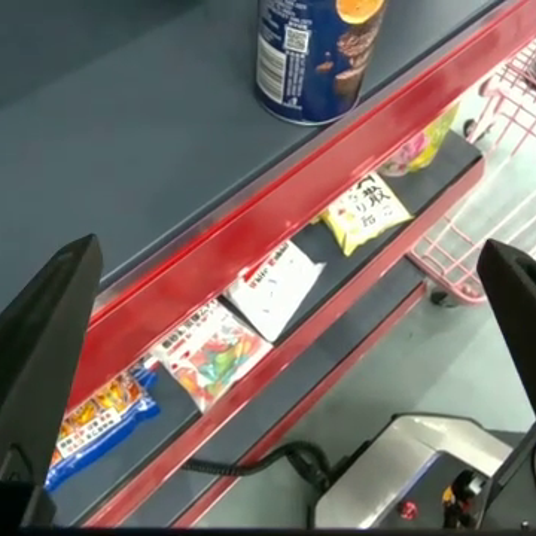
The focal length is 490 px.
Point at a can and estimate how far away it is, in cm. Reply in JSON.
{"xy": [314, 32], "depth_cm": 23.8}
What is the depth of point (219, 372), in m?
0.617
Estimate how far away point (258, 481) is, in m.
1.019
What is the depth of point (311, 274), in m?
0.687
